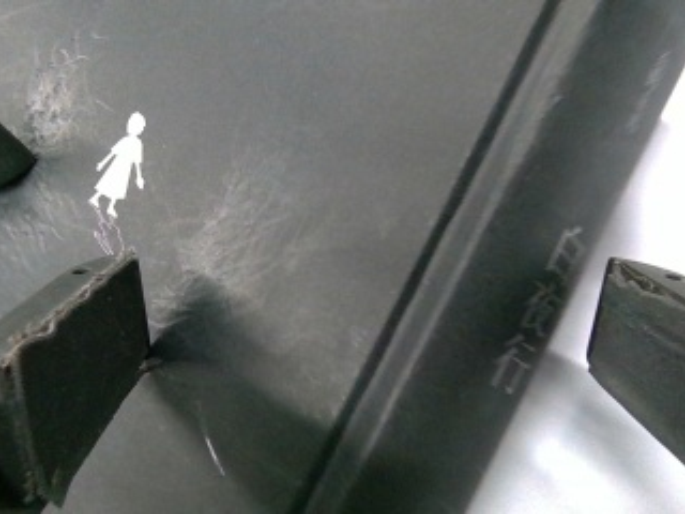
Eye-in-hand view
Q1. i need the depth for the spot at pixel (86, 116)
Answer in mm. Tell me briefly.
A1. Roughly 105 millimetres from the viewpoint.

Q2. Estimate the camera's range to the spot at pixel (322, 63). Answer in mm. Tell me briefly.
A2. Around 97 millimetres.

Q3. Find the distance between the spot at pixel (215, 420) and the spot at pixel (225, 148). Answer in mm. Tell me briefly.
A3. Looks like 56 millimetres.

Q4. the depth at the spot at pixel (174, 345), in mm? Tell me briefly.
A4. Depth: 85 millimetres.

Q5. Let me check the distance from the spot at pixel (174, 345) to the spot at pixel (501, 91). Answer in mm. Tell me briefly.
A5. It comes to 71 millimetres.

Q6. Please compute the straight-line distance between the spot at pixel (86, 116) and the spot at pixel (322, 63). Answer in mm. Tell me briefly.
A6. The distance is about 56 millimetres.

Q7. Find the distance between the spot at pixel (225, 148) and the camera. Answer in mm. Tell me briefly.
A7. It's 101 millimetres away.

